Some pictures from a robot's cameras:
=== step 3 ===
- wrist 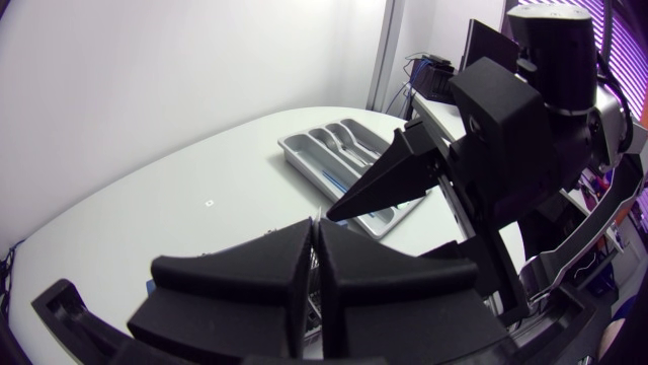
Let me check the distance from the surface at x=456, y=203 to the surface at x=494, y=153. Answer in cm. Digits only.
5
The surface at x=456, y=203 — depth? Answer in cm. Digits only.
11
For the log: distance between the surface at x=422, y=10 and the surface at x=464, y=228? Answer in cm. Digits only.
195
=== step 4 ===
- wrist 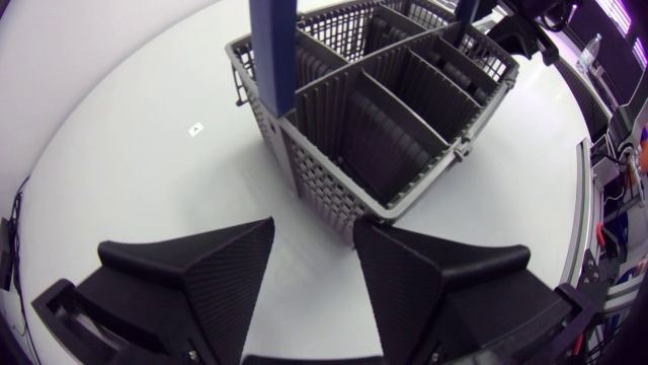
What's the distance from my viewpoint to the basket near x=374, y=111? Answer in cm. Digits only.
15
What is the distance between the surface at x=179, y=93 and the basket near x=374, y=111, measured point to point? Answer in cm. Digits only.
28
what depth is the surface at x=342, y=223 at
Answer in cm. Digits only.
15
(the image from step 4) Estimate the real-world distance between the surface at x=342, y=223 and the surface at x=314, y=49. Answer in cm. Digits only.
13
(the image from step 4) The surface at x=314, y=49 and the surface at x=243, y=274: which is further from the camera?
surface at x=314, y=49
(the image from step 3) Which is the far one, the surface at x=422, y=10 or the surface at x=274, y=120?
surface at x=422, y=10
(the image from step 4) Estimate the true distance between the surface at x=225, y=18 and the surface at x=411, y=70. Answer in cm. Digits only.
41
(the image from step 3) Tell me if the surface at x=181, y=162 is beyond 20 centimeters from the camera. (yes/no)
yes
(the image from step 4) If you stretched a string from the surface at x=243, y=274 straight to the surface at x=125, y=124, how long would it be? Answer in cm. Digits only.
34
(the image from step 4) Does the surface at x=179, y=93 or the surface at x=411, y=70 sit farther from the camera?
surface at x=179, y=93
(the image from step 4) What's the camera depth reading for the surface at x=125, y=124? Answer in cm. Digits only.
26
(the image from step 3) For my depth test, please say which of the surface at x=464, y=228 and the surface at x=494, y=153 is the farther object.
surface at x=464, y=228
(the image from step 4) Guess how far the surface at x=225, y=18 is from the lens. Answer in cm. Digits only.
38
